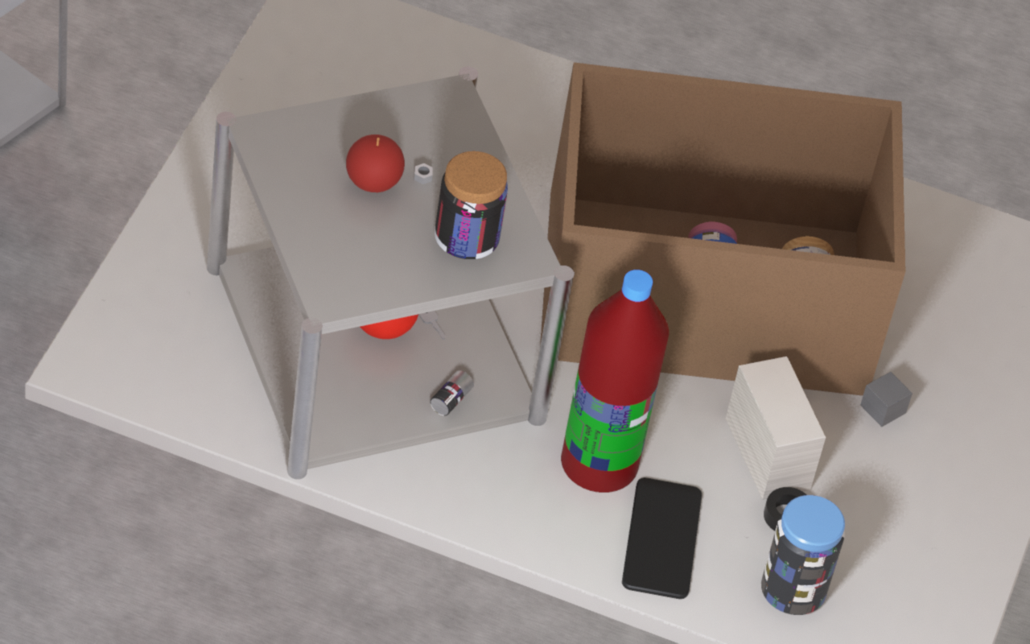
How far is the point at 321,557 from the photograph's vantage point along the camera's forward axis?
4.622m

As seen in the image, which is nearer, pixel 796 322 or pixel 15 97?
pixel 796 322

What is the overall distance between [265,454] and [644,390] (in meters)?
0.434

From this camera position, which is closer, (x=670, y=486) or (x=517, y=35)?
(x=670, y=486)

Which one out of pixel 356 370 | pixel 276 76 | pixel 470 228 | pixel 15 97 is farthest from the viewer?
pixel 15 97

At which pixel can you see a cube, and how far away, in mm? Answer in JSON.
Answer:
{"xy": [886, 398], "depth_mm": 3861}

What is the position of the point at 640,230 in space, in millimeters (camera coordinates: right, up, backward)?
(148, 108, -4031)

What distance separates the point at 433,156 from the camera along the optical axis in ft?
12.243

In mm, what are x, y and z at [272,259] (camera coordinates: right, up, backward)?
(-279, 72, -3919)

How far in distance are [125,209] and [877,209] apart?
4.758 feet

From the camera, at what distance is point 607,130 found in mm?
3959

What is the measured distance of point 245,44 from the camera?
4.159m

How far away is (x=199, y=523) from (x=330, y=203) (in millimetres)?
1070

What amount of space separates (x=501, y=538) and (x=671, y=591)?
7.65 inches

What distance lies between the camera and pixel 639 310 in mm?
3580

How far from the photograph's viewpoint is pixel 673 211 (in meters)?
4.057

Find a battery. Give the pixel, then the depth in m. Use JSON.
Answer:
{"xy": [451, 393], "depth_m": 3.790}

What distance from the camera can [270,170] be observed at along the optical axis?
12.113 feet

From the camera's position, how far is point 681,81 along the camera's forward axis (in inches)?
153.22
